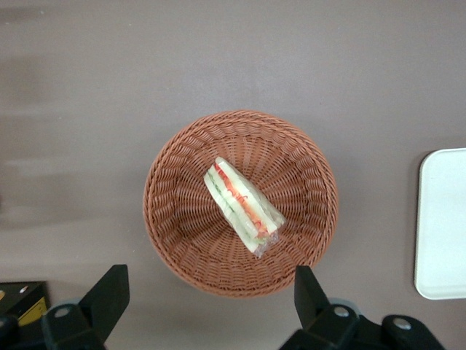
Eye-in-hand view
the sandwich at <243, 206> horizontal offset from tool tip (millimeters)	right by 25
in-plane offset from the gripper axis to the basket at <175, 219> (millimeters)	left by 86 / down by 66
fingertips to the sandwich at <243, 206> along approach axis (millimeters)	216
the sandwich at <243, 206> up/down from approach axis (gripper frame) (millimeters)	down by 21
